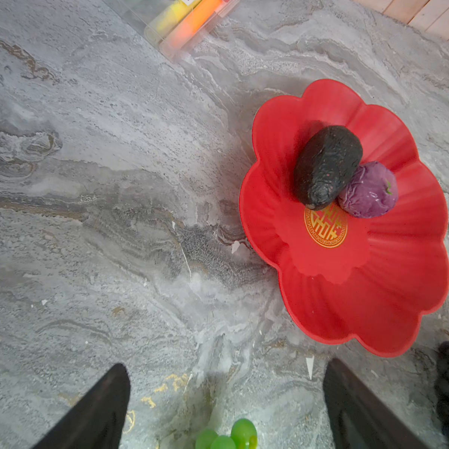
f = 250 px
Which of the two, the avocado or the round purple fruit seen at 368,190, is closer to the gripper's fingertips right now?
the avocado
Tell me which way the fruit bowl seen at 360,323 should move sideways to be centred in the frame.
left
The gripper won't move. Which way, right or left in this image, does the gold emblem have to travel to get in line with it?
left
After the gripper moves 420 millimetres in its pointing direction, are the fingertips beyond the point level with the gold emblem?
yes
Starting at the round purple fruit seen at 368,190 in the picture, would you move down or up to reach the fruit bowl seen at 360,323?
down
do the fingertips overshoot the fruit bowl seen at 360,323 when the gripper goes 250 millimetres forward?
yes
